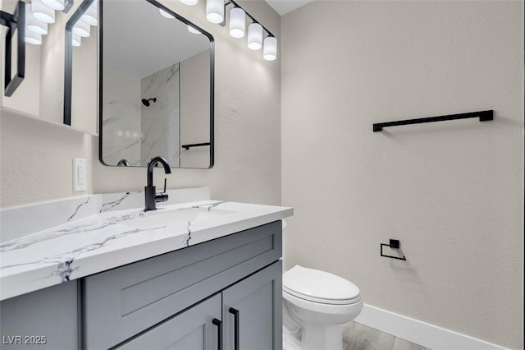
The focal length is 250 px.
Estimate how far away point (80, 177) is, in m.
0.932
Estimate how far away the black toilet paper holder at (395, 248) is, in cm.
165.4
